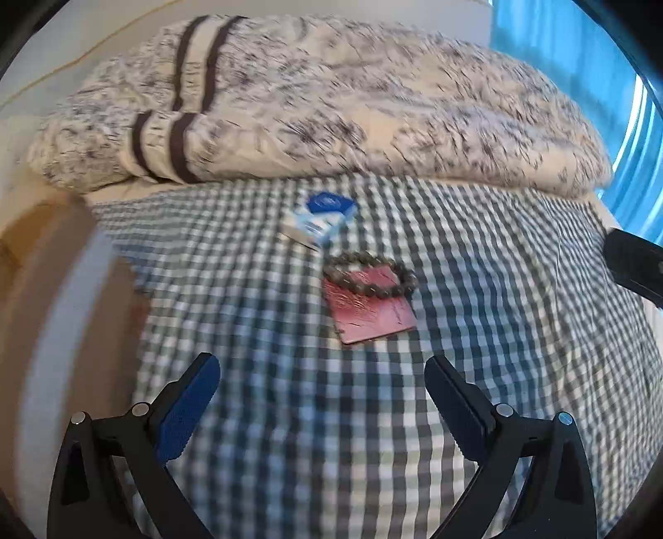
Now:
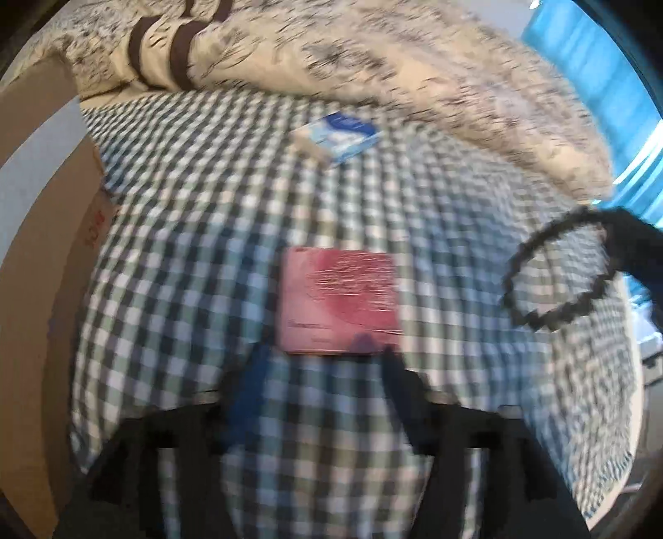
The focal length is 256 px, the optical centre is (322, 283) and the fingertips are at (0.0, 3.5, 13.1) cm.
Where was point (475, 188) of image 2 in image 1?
[456, 232]
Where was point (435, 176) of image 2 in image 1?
[414, 232]
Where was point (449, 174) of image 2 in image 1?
[428, 227]
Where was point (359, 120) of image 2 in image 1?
[338, 194]
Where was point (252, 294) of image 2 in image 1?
[261, 367]
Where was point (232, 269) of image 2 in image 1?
[245, 349]
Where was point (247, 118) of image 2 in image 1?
[244, 210]
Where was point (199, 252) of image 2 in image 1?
[219, 339]
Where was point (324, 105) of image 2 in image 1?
[308, 183]
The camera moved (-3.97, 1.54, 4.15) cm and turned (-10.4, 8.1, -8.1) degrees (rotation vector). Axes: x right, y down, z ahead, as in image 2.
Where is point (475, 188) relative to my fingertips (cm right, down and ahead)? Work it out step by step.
Match in image 1: (456, 232)
Lens distortion: too large to triangulate
Depth ≈ 22.6 cm
Right of the camera ≈ 16.6 cm
Down from the camera ≈ -10.3 cm
From the fingertips = (right, down, depth) − fingertips = (16.6, -10.3, 22.6) − (0.0, 3.5, 13.1) = (16.6, -13.8, 9.5) cm
Would the fingertips close on that exact spot? no
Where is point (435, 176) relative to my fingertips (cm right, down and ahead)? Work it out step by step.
Match in image 1: (414, 232)
Lens distortion: too large to triangulate
Depth ≈ 22.2 cm
Right of the camera ≈ 11.3 cm
Down from the camera ≈ -10.7 cm
From the fingertips = (right, down, depth) − fingertips = (11.3, -10.7, 22.2) − (0.0, 3.5, 13.1) = (11.3, -14.2, 9.1) cm
Would the fingertips close on that exact spot? no
